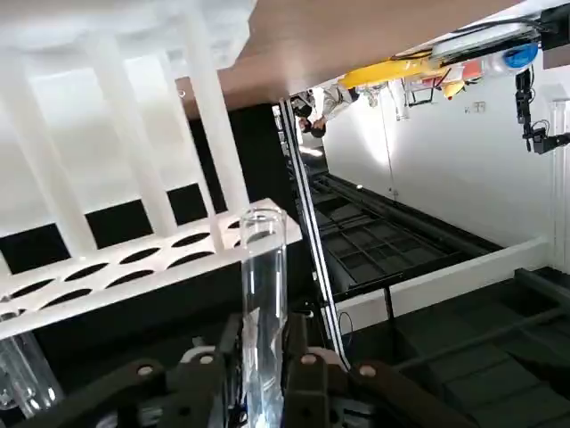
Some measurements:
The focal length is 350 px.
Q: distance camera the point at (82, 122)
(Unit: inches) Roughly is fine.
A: Approx. 6 inches.
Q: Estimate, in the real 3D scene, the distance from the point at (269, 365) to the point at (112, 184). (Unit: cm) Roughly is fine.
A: Approx. 11 centimeters.
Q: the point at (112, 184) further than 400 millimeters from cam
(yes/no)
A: No.
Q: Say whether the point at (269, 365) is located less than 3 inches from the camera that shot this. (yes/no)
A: No.
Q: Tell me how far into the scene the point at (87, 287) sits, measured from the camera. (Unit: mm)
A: Approx. 155 millimeters.
